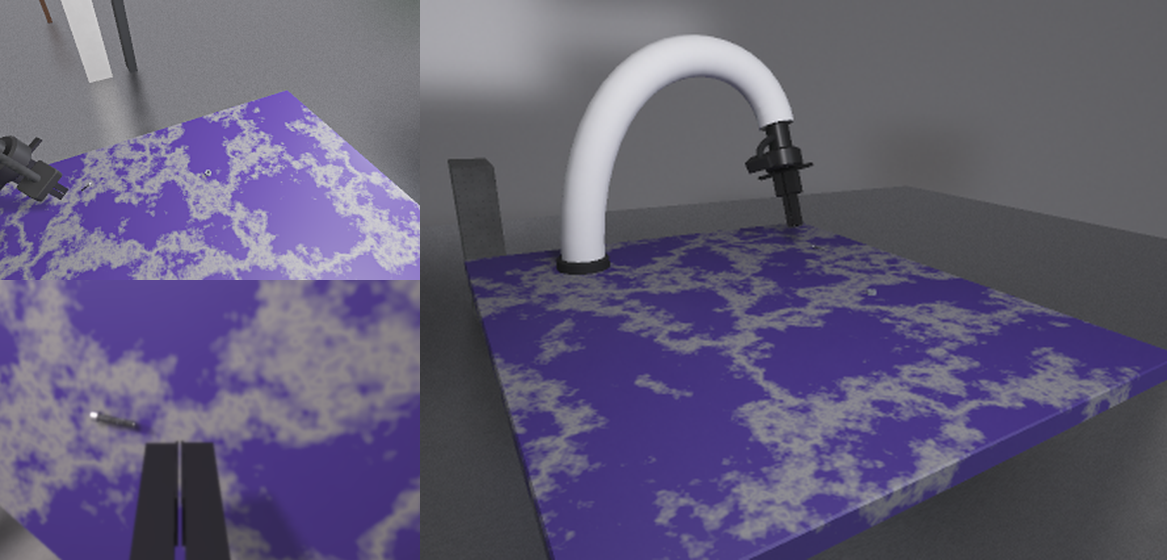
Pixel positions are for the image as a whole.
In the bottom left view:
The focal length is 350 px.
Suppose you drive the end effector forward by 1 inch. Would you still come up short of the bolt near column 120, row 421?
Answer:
yes
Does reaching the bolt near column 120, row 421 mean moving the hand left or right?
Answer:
left
